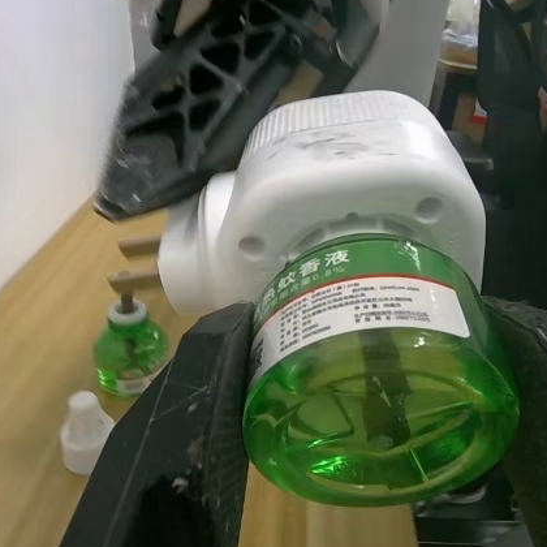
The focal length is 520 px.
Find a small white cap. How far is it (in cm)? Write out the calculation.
Pixel: (84, 429)
Endpoints: (66, 465), (97, 399)
Size in the image = √((97 - 66)² + (465 - 399)²) = 73 px
Actual size ≈ 3.8 cm
Depth = focal length · actual size / size in the image = 520 · 3.8 / 73 = 27.1 cm
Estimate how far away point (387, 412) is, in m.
0.073
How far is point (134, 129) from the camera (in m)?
0.109
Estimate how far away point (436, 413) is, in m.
0.073
